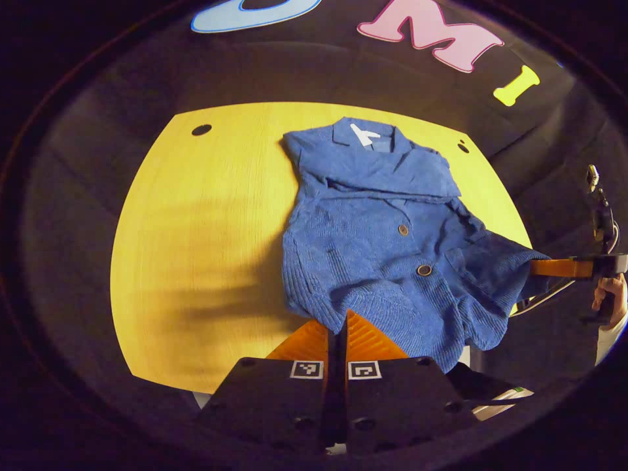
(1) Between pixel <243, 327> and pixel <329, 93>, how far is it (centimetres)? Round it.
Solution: Best guess: 72cm.
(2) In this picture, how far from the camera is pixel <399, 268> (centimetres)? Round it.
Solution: Roughly 30cm from the viewpoint.
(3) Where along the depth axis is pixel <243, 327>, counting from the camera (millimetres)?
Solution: 275mm or so.
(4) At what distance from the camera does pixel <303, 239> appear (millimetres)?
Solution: About 301mm.
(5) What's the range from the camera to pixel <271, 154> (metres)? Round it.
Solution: That's 0.43m.
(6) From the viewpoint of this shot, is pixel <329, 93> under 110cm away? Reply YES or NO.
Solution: YES
